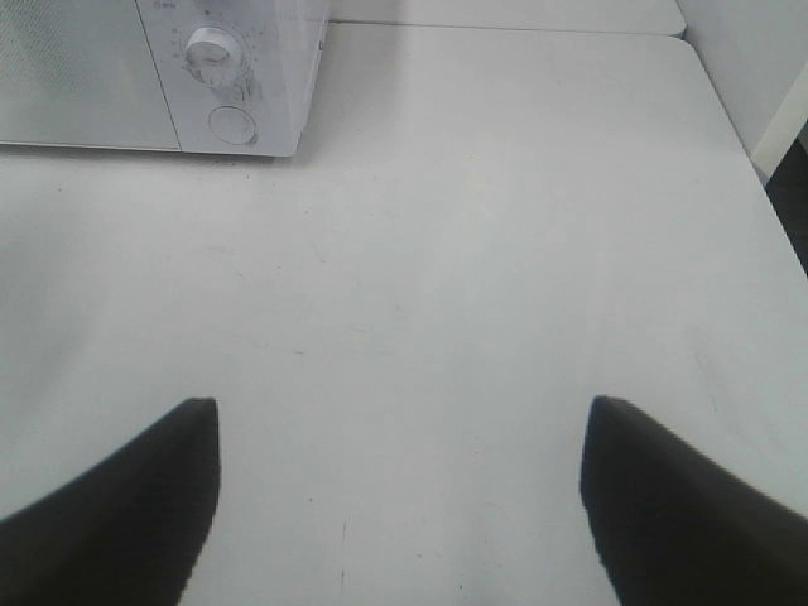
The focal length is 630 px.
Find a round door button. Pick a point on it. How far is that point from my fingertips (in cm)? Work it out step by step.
Where the fingertips would meet: pixel (405, 442), depth ≈ 12.0 cm
Round door button: pixel (231, 125), depth ≈ 49.2 cm
Forward = object depth - fingertip depth = 49.2 - 12.0 = 37.2 cm
Right of the fingertips ≈ -13.4 cm
Down from the fingertips ≈ -15.0 cm
Straight-line distance = sqrt(forward^2 + right^2 + down^2) = sqrt(37.2^2 + (-13.4)^2 + (-15.0)^2) = 42.3 cm
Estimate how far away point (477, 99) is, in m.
0.60
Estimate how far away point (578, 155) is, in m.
0.56
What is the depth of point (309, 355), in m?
0.41
